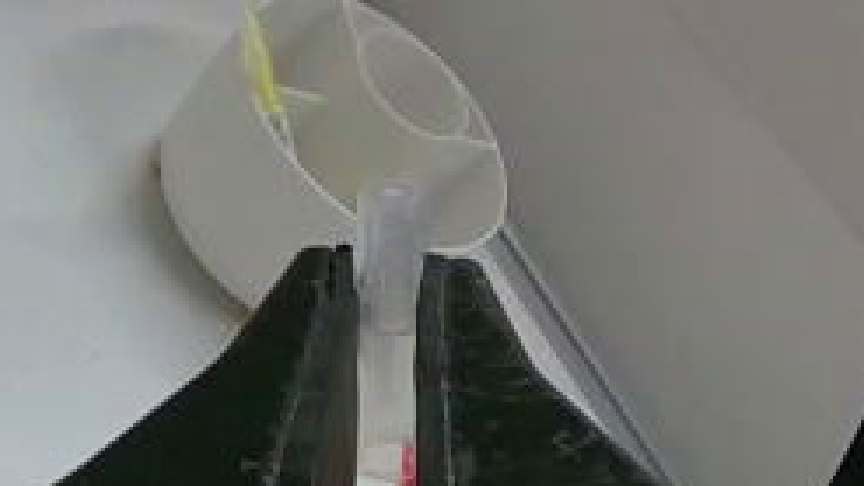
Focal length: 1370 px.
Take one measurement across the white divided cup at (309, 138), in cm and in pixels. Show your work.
Real span ≈ 15.3 cm
Opposite edges: (163, 172), (470, 101)
Span in pixels = √((470 − 163)² + (172 − 101)²) = 315 px
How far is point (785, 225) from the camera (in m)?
0.778
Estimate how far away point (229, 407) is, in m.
0.098
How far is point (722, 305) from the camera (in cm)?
80.2
